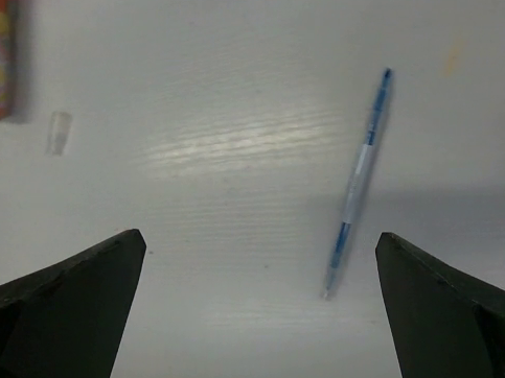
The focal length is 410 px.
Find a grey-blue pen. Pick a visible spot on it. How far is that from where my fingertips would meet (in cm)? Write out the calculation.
Where the fingertips would meet: at (257, 243), depth ≈ 14.9 cm
Grey-blue pen: at (359, 185), depth ≈ 24.6 cm
Forward = object depth − fingertip depth = 24.6 − 14.9 = 9.7 cm
Right of the fingertips ≈ 5.7 cm
Down from the fingertips ≈ -2.2 cm
Total distance = √(forward² + right² + down²) = √(9.7² + 5.7² + (-2.2)²) = 11.5 cm
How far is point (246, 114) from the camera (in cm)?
26.4
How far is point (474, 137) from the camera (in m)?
0.225
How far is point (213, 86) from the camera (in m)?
0.269
